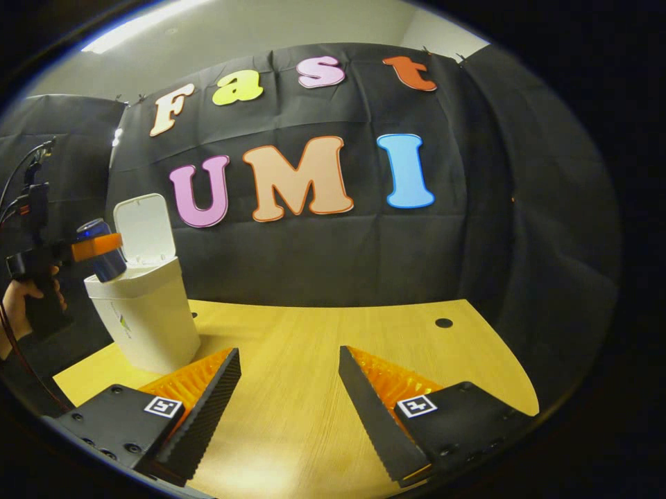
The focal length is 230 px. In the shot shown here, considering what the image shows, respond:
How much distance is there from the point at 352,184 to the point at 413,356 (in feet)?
1.914

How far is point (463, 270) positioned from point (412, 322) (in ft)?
1.052

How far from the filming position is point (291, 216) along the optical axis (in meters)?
0.739

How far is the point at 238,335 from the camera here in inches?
21.48

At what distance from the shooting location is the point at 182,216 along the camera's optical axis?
0.754 meters

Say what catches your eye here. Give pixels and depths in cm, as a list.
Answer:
- wooden table (334, 346): 51.0 cm

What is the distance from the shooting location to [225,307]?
2.351ft

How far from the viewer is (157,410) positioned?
44 mm

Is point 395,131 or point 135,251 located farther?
point 395,131

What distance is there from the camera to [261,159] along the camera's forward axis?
0.712 meters

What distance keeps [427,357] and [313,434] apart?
0.312 m

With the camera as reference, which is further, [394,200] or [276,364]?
[394,200]

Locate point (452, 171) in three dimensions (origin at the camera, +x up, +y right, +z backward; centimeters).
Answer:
(31.4, 43.1, -68.3)

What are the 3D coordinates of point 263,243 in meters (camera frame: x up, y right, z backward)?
(0.027, -0.234, -0.759)

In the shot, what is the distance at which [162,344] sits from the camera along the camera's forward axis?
0.320m

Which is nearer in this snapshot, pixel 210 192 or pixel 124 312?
pixel 124 312

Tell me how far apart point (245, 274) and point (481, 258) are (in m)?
0.878

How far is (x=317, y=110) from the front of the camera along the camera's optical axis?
67.9 cm
